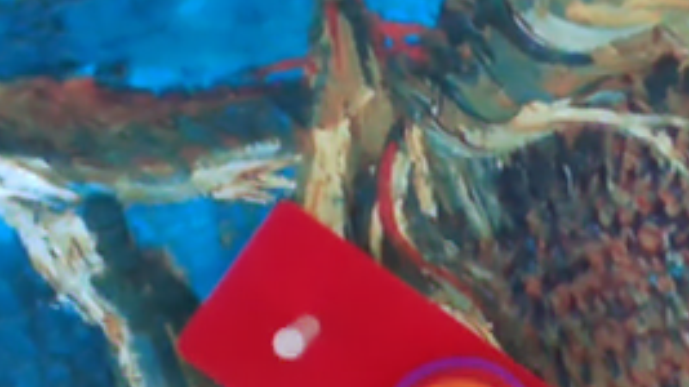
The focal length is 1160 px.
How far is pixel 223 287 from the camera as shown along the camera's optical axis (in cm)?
37.3

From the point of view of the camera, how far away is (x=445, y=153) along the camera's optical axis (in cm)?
38.1

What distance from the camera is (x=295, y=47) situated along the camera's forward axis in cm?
38.4

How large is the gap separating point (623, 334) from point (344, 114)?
0.117m

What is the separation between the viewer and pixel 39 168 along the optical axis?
38.6 centimetres

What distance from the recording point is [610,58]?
37.9 centimetres

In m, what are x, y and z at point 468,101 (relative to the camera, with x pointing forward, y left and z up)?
(0.381, -0.041, 0.030)

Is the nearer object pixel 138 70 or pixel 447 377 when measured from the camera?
pixel 447 377

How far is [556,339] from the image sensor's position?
0.377 metres

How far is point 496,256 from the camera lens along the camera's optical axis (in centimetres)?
37.9

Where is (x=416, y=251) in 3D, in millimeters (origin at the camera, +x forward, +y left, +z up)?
(380, -24, -19)

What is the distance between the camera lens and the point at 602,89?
379 millimetres

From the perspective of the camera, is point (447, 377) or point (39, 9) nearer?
point (447, 377)

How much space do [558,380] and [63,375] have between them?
16.1cm

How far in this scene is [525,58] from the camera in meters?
0.381

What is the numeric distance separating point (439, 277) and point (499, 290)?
0.020 m

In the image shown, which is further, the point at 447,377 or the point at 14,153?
the point at 14,153

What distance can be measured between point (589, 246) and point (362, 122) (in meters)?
0.085

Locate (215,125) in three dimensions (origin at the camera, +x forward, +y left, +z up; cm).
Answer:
(38.4, 4.2, 2.2)

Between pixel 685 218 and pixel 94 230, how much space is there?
0.633ft

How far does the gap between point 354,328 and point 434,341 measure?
26 mm
